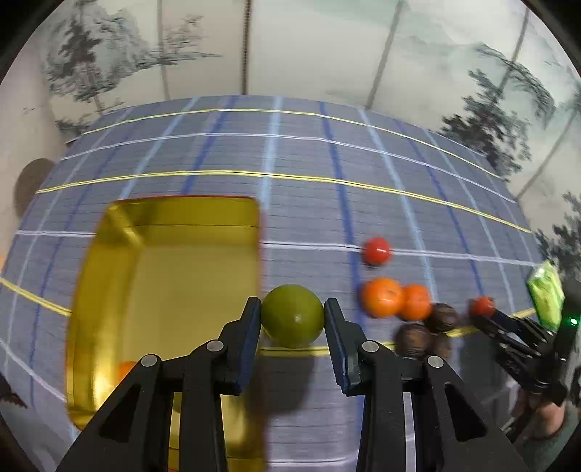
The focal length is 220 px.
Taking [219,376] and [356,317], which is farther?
[356,317]

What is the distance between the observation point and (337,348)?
0.081 metres

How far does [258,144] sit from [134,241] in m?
0.234

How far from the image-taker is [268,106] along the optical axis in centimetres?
41.6

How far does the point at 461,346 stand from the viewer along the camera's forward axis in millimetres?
191

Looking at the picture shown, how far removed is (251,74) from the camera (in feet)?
2.084

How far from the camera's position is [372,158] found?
0.349 m

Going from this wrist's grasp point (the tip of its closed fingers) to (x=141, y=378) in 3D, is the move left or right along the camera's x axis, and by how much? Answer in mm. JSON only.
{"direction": "left", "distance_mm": 50}

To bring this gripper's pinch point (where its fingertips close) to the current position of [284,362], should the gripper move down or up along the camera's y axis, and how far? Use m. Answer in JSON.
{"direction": "down", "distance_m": 0.066}

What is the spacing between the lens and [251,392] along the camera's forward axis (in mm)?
156

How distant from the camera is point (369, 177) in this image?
0.318 meters

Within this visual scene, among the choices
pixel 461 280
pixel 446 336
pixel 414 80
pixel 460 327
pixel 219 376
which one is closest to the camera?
pixel 219 376

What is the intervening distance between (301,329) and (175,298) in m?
0.144

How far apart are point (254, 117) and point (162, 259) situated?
0.324 metres

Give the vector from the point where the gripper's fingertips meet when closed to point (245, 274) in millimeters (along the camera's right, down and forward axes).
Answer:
(-45, -7, 83)

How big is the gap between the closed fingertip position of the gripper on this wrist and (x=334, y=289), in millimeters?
96

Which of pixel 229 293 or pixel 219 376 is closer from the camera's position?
pixel 219 376

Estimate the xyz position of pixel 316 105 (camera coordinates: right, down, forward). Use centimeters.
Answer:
(5.7, -33.0, 44.7)

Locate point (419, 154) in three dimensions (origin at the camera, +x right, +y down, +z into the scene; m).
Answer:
(0.278, -0.199, 0.397)

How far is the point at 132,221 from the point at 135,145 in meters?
0.217

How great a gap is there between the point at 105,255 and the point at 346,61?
0.880 m

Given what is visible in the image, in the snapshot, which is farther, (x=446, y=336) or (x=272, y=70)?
(x=272, y=70)

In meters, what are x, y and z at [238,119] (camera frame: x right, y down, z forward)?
(-0.102, -0.242, 0.371)

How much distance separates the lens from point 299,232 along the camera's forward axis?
9.76 inches

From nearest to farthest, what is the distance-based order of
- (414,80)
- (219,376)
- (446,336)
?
(219,376)
(446,336)
(414,80)

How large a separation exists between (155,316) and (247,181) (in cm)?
19.9

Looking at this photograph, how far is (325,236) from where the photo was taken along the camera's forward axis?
24.9cm
